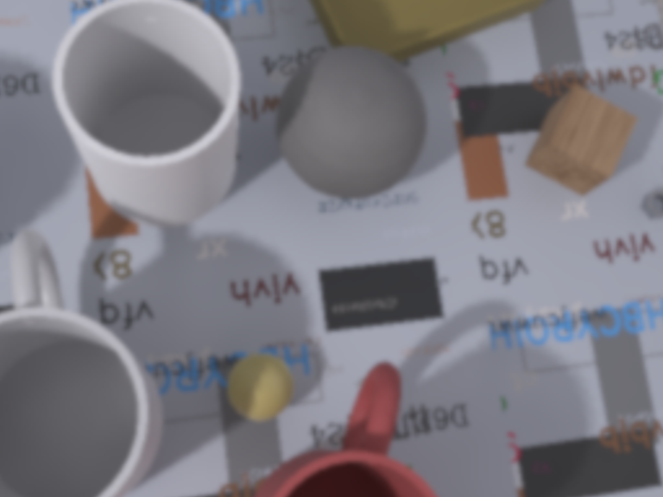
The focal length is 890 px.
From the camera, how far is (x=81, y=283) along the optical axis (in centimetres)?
39.9

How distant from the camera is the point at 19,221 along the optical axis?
1.316ft

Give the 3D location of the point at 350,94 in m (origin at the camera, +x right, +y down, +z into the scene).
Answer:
(0.008, -0.062, 0.361)

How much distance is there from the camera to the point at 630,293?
0.43m

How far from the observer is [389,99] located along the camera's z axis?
0.36 m

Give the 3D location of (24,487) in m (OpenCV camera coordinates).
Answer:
(-0.127, 0.100, 0.374)

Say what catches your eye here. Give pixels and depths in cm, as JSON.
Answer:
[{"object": "ball", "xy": [260, 386], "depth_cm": 37.0}, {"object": "cube", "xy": [581, 141], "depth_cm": 40.6}, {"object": "mug", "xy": [34, 410], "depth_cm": 38.1}]

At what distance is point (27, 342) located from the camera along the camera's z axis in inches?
14.36

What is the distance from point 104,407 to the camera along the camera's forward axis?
0.39 meters

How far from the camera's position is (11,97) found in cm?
41.3

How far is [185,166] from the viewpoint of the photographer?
12.96 inches
